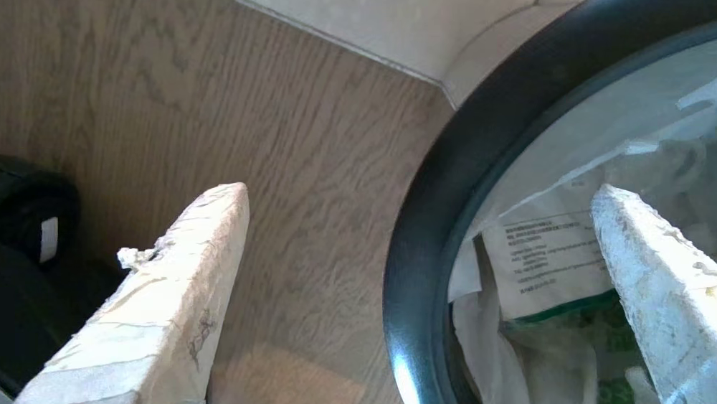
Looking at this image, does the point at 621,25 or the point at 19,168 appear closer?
the point at 621,25

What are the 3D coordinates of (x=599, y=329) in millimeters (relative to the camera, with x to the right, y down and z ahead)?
(130, 69, 237)

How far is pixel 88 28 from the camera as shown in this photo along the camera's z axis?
1.677 ft

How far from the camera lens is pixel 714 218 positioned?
234 mm

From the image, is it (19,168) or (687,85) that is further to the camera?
(19,168)

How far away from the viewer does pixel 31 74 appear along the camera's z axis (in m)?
0.54

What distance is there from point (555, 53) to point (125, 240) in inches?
22.99

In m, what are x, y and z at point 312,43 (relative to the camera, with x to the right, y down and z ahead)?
(-0.044, -0.155, 0.465)

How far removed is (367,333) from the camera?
55.1 centimetres

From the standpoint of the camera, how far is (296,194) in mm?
515

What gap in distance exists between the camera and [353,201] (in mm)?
504

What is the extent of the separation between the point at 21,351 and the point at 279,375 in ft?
1.02

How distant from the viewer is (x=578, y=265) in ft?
0.84

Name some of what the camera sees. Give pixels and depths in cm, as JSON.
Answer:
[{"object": "trash bag", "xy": [554, 324], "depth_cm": 23.8}]

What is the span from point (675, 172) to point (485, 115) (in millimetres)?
196

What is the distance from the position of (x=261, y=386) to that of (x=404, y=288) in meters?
0.53

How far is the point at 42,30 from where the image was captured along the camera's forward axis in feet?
1.72

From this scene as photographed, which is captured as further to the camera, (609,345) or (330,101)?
(330,101)
